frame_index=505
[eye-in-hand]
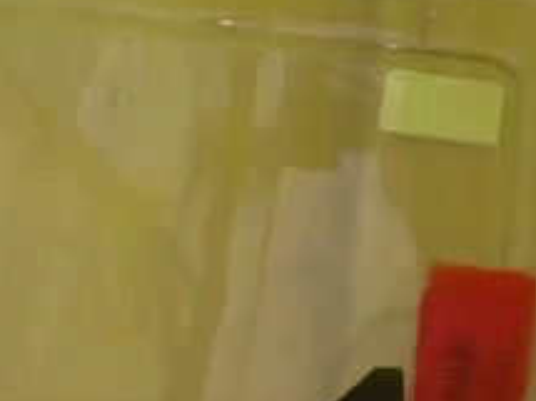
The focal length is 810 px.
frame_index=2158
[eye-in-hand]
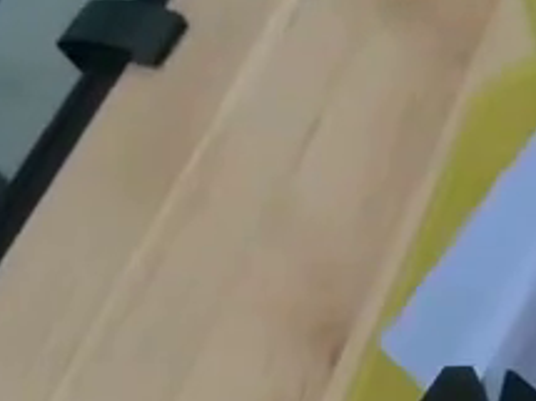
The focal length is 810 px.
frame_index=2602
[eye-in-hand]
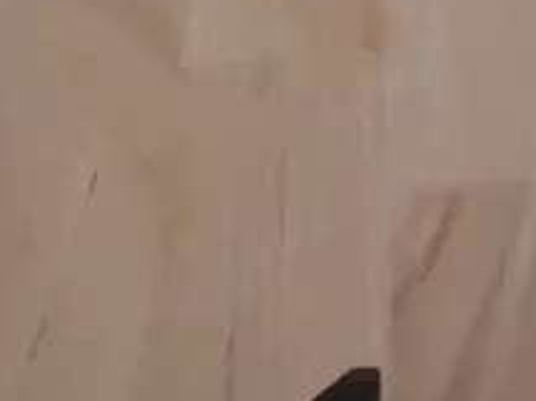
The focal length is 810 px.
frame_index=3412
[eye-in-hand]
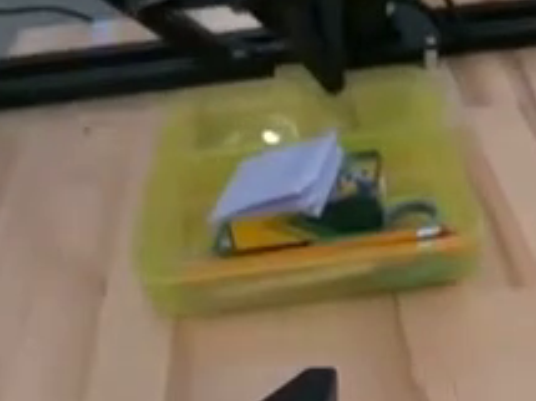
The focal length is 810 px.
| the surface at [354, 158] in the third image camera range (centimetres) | 17 |
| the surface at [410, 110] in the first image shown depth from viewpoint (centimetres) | 17 |
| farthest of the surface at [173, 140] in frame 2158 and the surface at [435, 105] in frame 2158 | surface at [173, 140] in frame 2158 |
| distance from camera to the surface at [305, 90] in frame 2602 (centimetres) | 18 |
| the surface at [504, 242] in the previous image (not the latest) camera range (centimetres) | 15 |
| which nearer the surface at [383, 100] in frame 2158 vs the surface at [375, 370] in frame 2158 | surface at [375, 370] in frame 2158 |
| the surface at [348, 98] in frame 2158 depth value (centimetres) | 29 |
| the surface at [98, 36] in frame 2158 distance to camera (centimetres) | 35 |
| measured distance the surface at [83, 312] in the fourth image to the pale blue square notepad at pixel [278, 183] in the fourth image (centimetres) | 15 |
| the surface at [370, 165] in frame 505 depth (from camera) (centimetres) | 16 |
